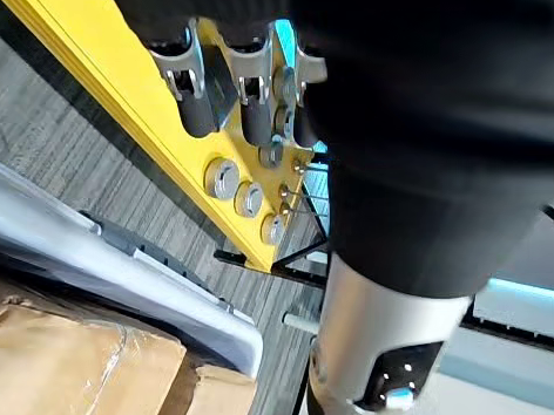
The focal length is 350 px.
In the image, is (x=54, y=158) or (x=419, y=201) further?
(x=54, y=158)

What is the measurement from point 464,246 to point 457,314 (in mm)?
25

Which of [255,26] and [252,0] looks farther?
[255,26]

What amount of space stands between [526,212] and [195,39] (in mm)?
125

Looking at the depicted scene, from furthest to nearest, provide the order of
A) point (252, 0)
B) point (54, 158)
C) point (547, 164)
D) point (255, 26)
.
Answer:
point (54, 158), point (255, 26), point (252, 0), point (547, 164)

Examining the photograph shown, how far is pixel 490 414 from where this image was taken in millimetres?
1744

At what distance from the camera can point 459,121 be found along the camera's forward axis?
0.05 meters

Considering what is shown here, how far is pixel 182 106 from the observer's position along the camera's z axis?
167 millimetres

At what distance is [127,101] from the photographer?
0.44 m

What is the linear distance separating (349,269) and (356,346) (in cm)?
2.3

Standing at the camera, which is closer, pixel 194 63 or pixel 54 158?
pixel 194 63

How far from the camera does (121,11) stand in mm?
102

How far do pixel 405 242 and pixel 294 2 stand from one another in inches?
1.92

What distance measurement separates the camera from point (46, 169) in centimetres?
57.4

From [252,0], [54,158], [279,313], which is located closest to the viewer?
[252,0]

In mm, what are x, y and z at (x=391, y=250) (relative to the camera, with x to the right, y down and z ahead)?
(23, 8, 69)

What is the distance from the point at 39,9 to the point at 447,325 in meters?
0.43

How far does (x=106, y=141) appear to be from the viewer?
2.160 ft

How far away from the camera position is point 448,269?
68 millimetres

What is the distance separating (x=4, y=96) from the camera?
515mm

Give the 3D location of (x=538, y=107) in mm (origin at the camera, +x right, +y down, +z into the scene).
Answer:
(39, -15, 51)

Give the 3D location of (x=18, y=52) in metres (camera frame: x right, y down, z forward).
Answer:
(-0.351, -0.211, 0.522)

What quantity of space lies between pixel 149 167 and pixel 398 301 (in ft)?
2.43
